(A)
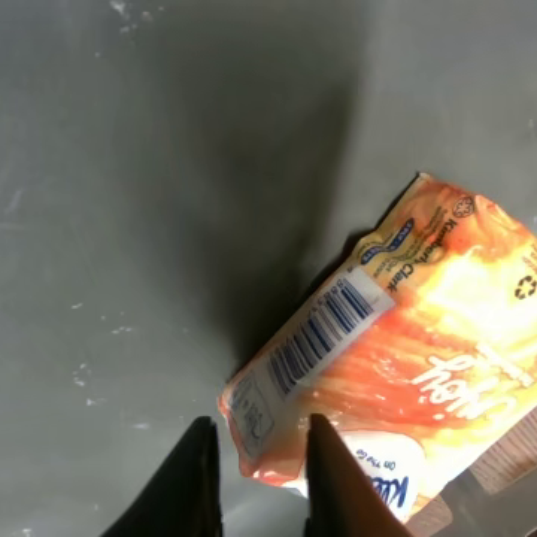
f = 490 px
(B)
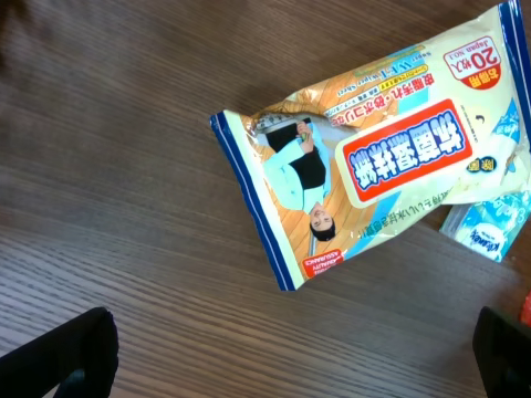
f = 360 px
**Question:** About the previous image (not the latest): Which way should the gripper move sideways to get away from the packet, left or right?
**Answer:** Left

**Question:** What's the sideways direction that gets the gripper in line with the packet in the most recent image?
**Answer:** Right

